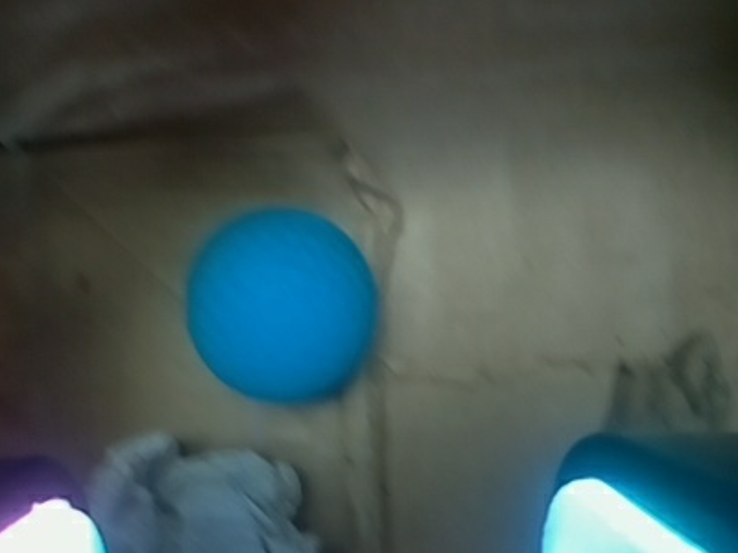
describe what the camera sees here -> A blurry, dim view of a blue ball on a tan, creased surface, with crumpled greyish material nearby and glowing gripper tips at the bottom corners.
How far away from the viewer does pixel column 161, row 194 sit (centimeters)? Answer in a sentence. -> As far as I can tell, pixel column 161, row 194 is 15.1 cm from the camera.
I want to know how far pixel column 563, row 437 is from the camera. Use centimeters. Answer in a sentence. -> Pixel column 563, row 437 sits 15.3 cm from the camera.
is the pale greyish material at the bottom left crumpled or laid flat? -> It's crumpled up.
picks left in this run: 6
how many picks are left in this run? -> There are 6 picks left.
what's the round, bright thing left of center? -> a blue ball
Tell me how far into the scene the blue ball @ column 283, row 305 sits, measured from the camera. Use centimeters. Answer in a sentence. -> From the lens, the blue ball @ column 283, row 305 is about 12.1 cm away.
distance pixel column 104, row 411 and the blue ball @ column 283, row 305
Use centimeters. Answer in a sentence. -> Taking depth into account, pixel column 104, row 411 and the blue ball @ column 283, row 305 are 6.6 cm apart.
